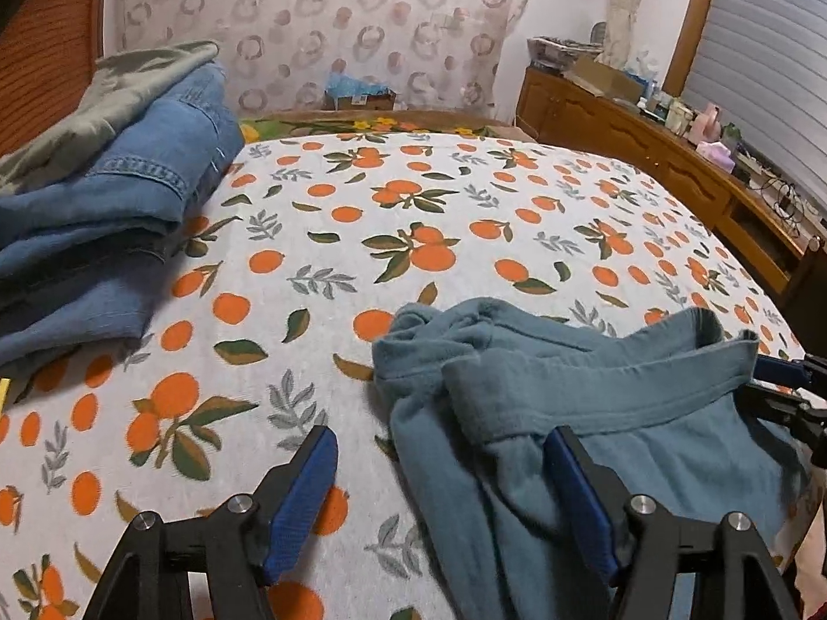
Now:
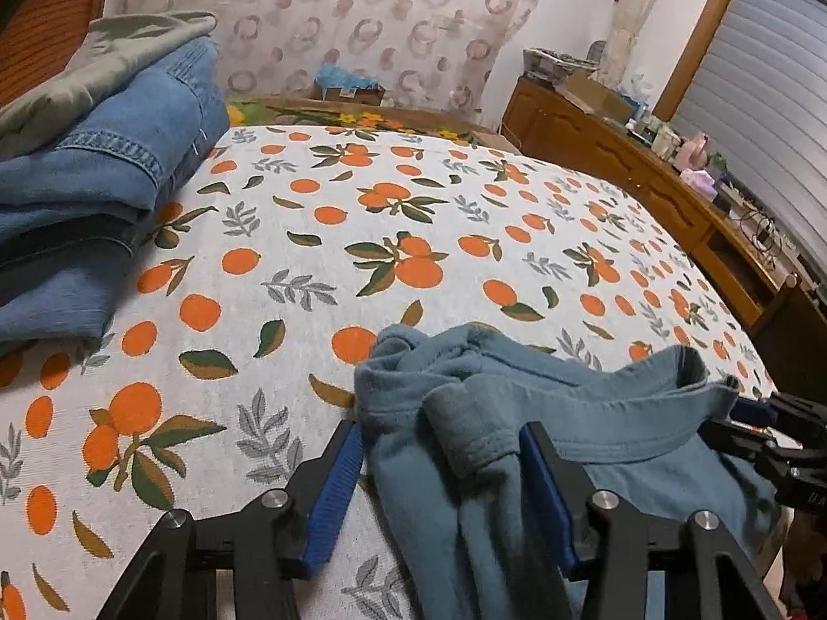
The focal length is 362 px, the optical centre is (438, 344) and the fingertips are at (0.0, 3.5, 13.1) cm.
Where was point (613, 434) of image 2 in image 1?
[631, 400]
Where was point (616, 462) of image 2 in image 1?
[636, 427]
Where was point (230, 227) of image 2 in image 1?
[254, 233]
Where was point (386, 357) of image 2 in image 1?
[402, 331]
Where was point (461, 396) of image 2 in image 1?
[474, 370]
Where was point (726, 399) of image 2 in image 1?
[746, 356]
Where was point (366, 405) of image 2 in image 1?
[383, 373]
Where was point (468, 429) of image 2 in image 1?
[482, 403]
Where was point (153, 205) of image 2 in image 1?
[180, 217]
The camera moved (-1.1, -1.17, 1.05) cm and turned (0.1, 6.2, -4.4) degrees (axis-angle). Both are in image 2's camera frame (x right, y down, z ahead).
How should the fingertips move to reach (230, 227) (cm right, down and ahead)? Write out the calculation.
Match in image 1: (254, 233)
Lens distortion: too large to triangulate
Estimated depth: about 17.2 cm
Right of the camera: about -11.8 cm
Down from the camera: about -6.7 cm
From the fingertips = (right, down, depth) - fingertips = (-11.8, -6.7, 17.2) - (0.0, 3.5, 13.1) = (-11.8, -10.2, 4.1) cm
Would closing now pinch that exact spot? no
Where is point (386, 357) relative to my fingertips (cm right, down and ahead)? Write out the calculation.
Match in image 1: (402, 331)
Lens distortion: small
Without the rotation = (402, 331) rotated by (-0.1, -6.2, 4.4) degrees = (363, 327)
Shift in y = 327 - 357 = -30 px
Pixels from centre = 327 - 344 = -17 px
Depth = (focal length * move down - pixels from centre * move ahead) / shift = (362 * (-1.17) - (-17) * 1.05) / (-30) = (-423.54 - (-17.85)) / (-30) = -405.69 / (-30) = 13.5 cm
Right of the camera = (x - centre x) * depth / focal length = (386 - 438) * 13.5 / 362 = -1.9 cm
Down from the camera = (y - centre y) * depth / focal length = (357 - 344) * 13.5 / 362 = 0.5 cm
From the fingertips = (right, down, depth) - fingertips = (-1.9, 0.5, 13.5) - (0.0, 3.5, 13.1) = (-1.9, -3.0, 0.4) cm
Would closing now pinch that exact spot? no
